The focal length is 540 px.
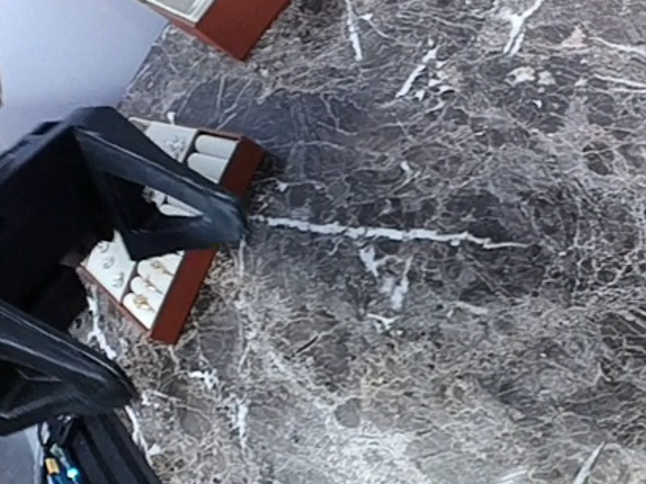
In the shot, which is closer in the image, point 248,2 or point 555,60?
point 555,60

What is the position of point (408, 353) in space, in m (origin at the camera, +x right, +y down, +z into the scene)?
(0.041, 0.054, 0.254)

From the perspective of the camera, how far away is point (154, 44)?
0.609 metres

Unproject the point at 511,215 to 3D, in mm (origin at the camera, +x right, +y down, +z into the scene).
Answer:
(89, -13, 244)

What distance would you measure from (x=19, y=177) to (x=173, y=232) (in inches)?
2.46

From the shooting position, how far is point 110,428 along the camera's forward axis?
389 millimetres

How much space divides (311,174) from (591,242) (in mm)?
183

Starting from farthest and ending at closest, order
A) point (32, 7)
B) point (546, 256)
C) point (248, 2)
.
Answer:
point (32, 7), point (248, 2), point (546, 256)

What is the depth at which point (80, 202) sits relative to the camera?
20.3 centimetres

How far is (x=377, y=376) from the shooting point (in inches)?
10.26

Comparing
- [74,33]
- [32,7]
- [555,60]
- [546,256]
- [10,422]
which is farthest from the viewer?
[74,33]

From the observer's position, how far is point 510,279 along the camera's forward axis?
23.4 cm

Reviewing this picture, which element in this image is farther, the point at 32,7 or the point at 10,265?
the point at 32,7

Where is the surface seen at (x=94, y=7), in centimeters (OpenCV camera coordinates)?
(-28.8, -29.4, 59.1)

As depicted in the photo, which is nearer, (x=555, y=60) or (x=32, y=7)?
(x=555, y=60)

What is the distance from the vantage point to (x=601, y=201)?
21.8 centimetres

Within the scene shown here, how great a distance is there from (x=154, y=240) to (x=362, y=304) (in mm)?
120

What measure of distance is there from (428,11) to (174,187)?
23.5 centimetres

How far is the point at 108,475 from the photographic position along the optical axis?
37.7 cm

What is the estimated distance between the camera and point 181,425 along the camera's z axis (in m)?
0.341

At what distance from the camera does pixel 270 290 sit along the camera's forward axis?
1.080 feet

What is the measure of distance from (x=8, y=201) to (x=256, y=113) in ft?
0.858

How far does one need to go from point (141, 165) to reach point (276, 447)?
17.9 cm
